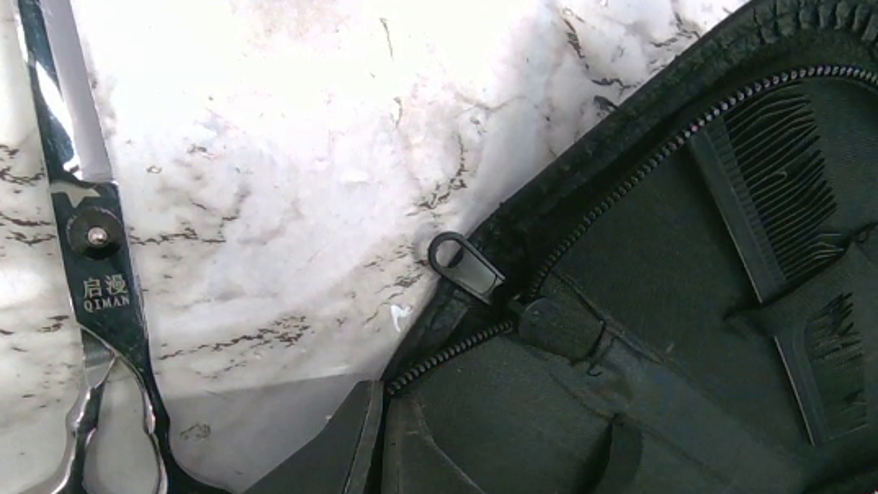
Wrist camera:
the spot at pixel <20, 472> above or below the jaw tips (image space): below
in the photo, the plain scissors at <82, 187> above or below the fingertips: above
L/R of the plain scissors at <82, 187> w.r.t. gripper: left
